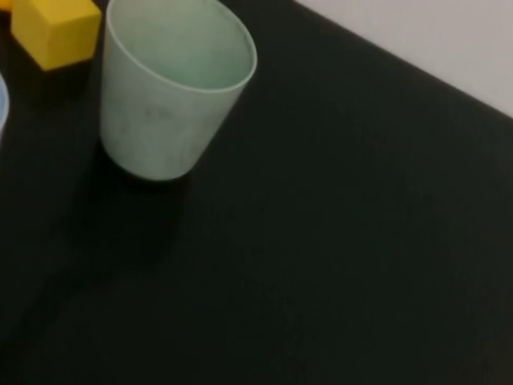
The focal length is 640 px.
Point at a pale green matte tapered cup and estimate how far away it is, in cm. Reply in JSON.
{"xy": [173, 85], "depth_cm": 31.6}
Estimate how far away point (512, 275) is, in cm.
48.3
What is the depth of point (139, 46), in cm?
37.0
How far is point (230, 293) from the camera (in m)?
0.367
